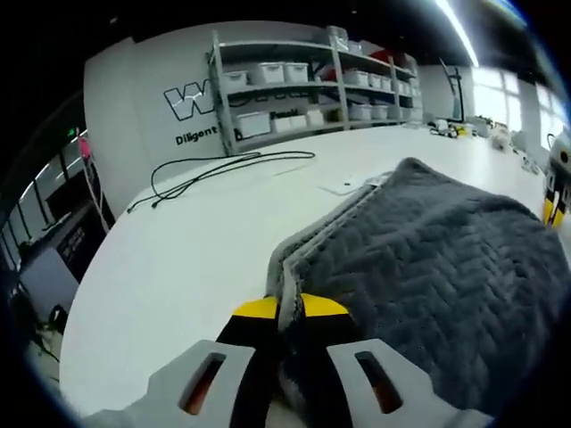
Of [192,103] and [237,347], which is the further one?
[192,103]

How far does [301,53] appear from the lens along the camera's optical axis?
193.3 cm

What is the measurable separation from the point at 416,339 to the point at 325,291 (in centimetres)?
7.0

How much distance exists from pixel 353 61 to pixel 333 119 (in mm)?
1142

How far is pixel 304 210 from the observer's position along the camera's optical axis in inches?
9.65

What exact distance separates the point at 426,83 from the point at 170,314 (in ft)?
19.277

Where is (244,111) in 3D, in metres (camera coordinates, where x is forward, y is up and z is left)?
(2.181, 1.340, 0.589)

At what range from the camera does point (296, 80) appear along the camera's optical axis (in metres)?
1.757

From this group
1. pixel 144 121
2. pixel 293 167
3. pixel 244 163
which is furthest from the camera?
pixel 144 121

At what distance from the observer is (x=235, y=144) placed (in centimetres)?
176.4

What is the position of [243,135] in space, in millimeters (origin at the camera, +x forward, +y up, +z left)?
(1963, 878, 515)

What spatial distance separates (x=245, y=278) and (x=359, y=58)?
3.322 m

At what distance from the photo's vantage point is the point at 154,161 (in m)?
1.830

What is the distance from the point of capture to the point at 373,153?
463 millimetres

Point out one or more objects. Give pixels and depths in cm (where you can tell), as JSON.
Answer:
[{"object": "white table", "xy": [178, 259], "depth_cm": 19.3}, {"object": "black cable", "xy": [214, 165]}]

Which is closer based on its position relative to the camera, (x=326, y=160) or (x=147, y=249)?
(x=147, y=249)

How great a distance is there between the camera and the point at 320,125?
7.436 ft

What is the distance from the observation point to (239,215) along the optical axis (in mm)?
265
